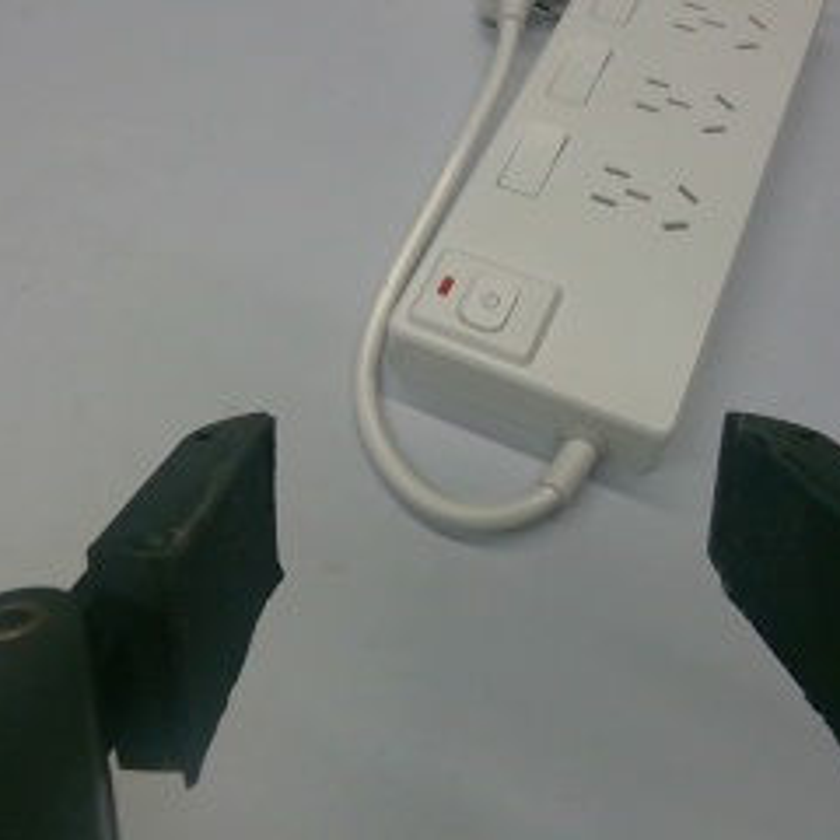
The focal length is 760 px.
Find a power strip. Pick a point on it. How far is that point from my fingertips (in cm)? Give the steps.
Where the fingertips would meet: pixel (485, 463), depth: about 11.2 cm
Power strip: pixel (554, 313), depth: about 21.8 cm
Forward = object depth - fingertip depth = 21.8 - 11.2 = 10.6 cm
Right of the fingertips: about 2.8 cm
Down from the fingertips: about -3.7 cm
Total distance = sqrt(forward^2 + right^2 + down^2) = sqrt(10.6^2 + 2.8^2 + (-3.7)^2) = 11.6 cm
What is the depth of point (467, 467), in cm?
22.4
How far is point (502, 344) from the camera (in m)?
0.212
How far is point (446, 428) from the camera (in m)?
0.230
